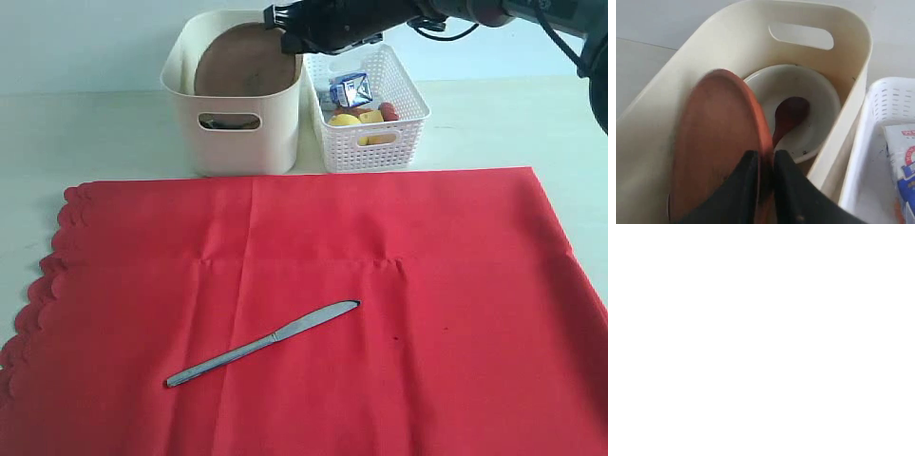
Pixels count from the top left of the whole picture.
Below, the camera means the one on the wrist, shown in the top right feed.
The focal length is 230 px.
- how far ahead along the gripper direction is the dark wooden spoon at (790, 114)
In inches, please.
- 6.1 in in the pointing direction.
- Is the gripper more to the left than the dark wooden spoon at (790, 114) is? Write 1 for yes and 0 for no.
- 1
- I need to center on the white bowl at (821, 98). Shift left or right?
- For the white bowl at (821, 98), it's right.
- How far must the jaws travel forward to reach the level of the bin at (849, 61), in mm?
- 115 mm in the pointing direction.
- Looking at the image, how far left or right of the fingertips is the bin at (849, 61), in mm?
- It's 80 mm right.
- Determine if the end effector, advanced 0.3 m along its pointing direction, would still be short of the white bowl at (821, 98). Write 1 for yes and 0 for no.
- 0
